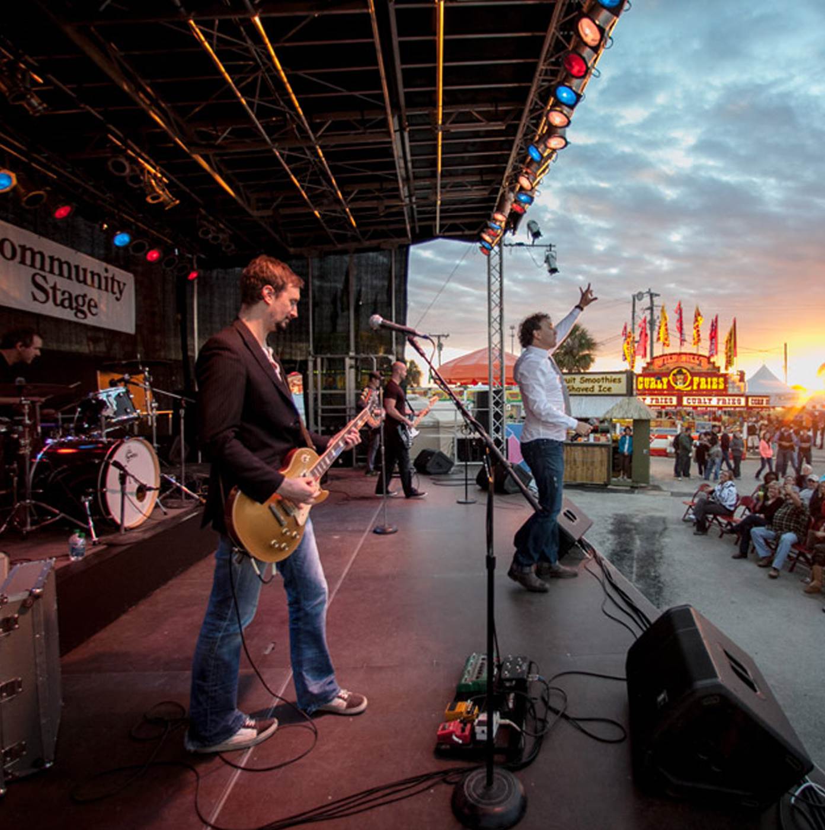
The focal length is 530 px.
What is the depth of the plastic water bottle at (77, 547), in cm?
337.9
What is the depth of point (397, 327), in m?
3.164
